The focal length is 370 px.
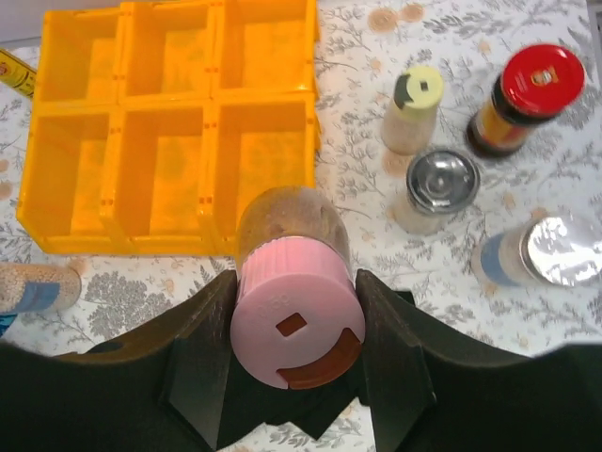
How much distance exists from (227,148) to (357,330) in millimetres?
362

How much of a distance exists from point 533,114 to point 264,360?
0.33 meters

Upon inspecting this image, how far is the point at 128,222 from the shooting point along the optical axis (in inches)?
17.67

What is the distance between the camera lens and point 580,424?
0.03 m

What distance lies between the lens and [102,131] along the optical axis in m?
0.50

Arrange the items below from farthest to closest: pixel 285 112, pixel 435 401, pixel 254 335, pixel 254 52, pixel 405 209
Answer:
pixel 254 52
pixel 285 112
pixel 405 209
pixel 254 335
pixel 435 401

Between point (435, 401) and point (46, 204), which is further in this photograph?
point (46, 204)

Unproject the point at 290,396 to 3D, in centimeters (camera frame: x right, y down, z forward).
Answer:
(-1.3, 19.0, 42.0)

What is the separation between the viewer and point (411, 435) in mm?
72

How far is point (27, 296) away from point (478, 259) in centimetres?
51.1

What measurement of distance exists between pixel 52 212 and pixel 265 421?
0.38m

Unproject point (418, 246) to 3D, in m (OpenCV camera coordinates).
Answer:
(0.140, 0.019, 0.442)

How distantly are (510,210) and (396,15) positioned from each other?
298 mm

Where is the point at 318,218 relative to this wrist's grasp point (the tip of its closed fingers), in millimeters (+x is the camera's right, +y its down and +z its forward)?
(8, -24, 5)

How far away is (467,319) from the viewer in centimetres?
42.1

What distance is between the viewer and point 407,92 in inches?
14.32

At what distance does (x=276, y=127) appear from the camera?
474 millimetres

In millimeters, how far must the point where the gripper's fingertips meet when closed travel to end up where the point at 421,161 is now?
223

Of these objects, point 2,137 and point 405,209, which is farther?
point 2,137

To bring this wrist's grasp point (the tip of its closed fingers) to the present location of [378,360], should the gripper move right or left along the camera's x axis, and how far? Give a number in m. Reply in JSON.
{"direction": "right", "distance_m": 0.022}

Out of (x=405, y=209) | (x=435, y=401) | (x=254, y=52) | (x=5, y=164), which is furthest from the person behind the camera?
(x=5, y=164)

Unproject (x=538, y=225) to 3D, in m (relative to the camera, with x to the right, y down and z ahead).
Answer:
(0.187, -0.004, 0.288)

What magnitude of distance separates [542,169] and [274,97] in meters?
0.33

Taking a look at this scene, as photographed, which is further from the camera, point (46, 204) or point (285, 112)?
point (46, 204)

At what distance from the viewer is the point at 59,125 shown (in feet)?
1.57

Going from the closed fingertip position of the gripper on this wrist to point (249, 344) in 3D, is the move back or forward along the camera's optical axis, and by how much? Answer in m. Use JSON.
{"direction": "back", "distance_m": 0.025}

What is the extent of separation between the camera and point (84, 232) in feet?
1.66
